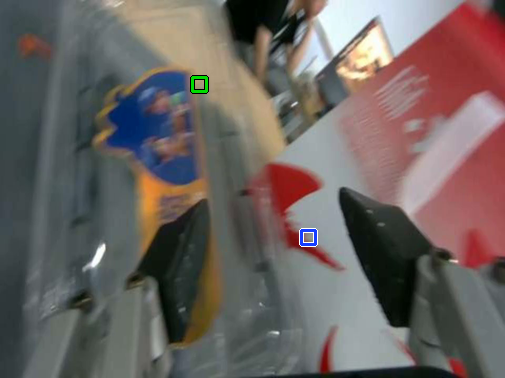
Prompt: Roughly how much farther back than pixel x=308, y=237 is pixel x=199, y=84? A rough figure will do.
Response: 11 cm.

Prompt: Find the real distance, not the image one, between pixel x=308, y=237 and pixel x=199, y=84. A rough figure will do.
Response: 25 cm.

